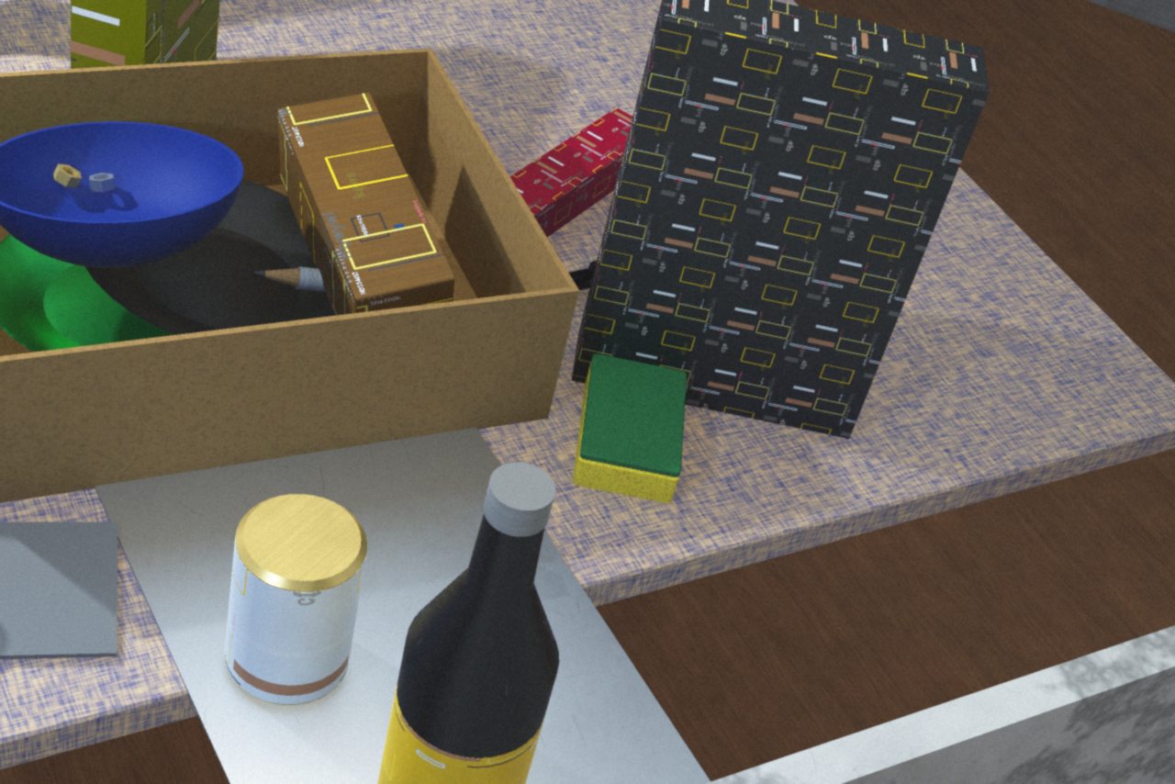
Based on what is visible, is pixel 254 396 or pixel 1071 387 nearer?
pixel 254 396

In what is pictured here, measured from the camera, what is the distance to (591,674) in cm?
111.4

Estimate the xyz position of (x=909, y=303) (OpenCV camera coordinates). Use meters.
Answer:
(0.266, -0.073, 1.473)

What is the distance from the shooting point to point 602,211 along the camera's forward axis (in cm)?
148.5

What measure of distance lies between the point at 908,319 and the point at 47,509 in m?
0.701

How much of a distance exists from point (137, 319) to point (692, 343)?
39.7 centimetres

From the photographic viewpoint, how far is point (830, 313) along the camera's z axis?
1255mm

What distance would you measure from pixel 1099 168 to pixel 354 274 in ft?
6.859

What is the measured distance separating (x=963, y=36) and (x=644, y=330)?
2159 millimetres

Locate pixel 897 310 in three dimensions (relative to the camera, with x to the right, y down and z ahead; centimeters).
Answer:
(21.7, -5.7, 124.8)

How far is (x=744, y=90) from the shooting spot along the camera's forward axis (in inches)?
45.04

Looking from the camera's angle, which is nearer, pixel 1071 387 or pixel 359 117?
pixel 359 117

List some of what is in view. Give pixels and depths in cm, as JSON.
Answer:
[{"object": "bowl", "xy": [140, 191], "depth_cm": 125.9}, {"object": "can", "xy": [294, 598], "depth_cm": 98.3}]

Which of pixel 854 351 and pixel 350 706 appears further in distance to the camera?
pixel 854 351

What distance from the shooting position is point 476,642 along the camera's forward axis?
83.1 centimetres

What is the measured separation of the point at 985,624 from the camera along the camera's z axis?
2152mm

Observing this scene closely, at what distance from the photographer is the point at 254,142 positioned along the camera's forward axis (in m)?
1.384

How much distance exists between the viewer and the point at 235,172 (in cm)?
121.5
